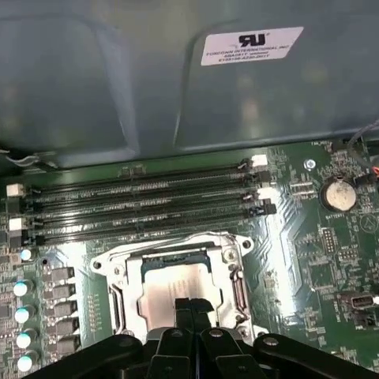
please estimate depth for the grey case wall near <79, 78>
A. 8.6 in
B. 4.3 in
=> B
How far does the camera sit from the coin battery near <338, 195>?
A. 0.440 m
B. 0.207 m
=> B
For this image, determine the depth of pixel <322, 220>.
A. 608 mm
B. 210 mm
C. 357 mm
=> B
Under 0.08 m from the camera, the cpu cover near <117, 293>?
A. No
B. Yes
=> A
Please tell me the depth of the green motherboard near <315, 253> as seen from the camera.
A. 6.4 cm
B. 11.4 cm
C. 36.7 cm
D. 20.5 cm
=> D
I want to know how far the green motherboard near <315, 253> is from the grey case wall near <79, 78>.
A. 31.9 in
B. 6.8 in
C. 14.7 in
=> B
